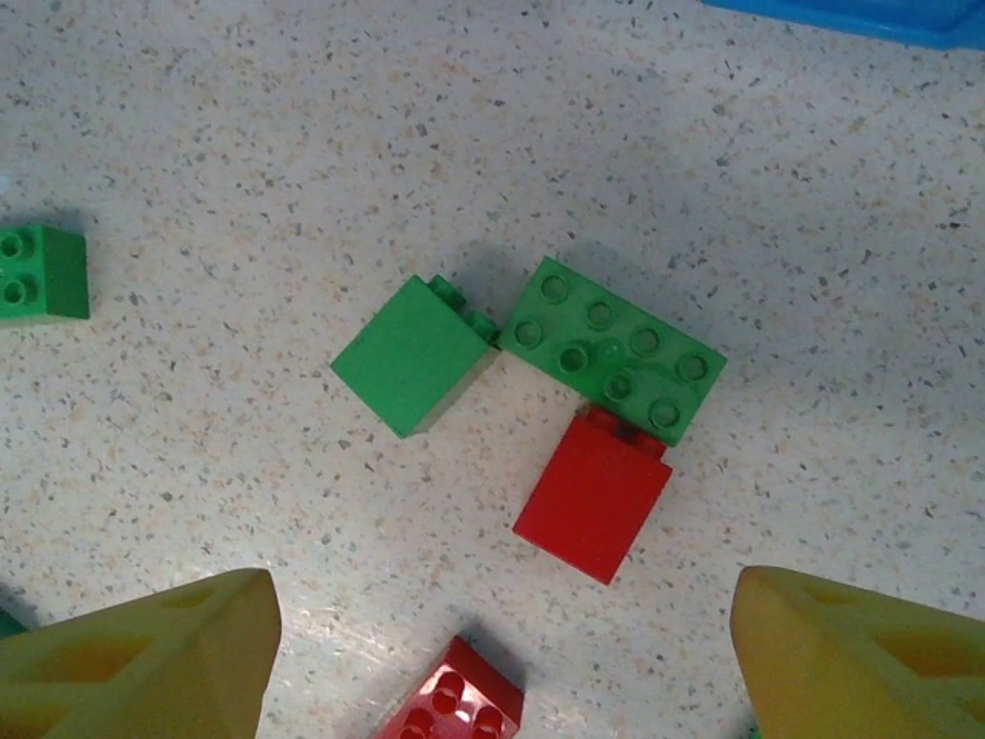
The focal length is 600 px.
Question: Report fingertip-to-green lego at pixel 634,365 range. Give it in centimeters. No need to be exact. Digits only.
Answer: 10

Question: Tell me the sideways distance I'd have to cover to line up with the red lego at pixel 604,481. Give it in centimeters. No need to be exact. Digits only. Count right as positive.
Answer: +3

